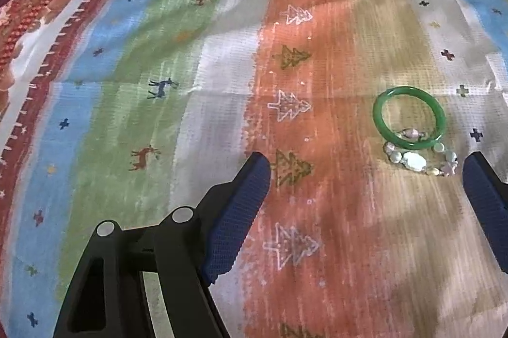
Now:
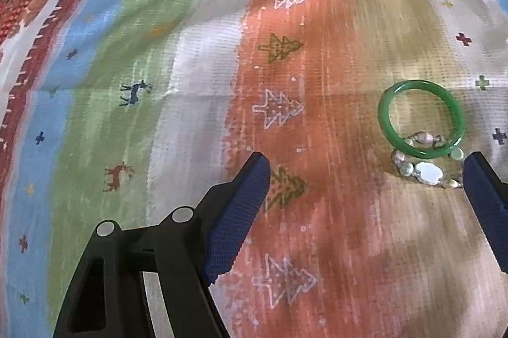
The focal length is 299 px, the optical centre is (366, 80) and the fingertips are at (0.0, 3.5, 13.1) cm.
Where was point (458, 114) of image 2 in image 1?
[440, 115]
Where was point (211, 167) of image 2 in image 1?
[231, 151]
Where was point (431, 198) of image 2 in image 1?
[416, 182]
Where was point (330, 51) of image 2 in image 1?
[333, 61]
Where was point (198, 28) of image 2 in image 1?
[220, 37]
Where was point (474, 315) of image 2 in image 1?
[455, 284]
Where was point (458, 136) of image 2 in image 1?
[439, 133]
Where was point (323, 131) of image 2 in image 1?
[327, 125]
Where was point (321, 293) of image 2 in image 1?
[322, 257]
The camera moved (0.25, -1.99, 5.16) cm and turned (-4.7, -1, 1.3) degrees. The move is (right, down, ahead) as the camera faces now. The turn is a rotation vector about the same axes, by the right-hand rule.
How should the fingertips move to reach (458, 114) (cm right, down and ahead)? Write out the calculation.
In image 1: (440, 115)
Lens distortion: small
Corrected for the turn = (440, 115) rotated by (4.7, 1, -1.3) degrees = (446, 89)
Parallax in y = 89 − 114 = -25 px
Pixels from centre = 89 − 80 = 9 px
Depth = (focal length × move down − pixels from centre × move ahead) / parallax = (299 × (-1.99) − 9 × 5.16) / (-25) = (-595.01 − 46.44) / (-25) = -641.45 / (-25) = 25.7 cm
Right of the camera ≈ 8.2 cm
Down from the camera ≈ 3.0 cm
From the fingertips = (right, down, depth) − fingertips = (8.2, 3.0, 25.7) − (0.0, 3.5, 13.1) = (8.2, -0.5, 12.6) cm
If I closed now, would that point be between the fingertips? no
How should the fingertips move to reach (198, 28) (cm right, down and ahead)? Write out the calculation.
In image 1: (220, 37)
Lens distortion: too large to triangulate
Depth by eye ≈ 27.0 cm
Right of the camera ≈ -17.4 cm
Down from the camera ≈ -5.4 cm
From the fingertips = (right, down, depth) − fingertips = (-17.4, -5.4, 27.0) − (0.0, 3.5, 13.1) = (-17.4, -8.9, 13.9) cm
If I closed now, would that point be between the fingertips? no
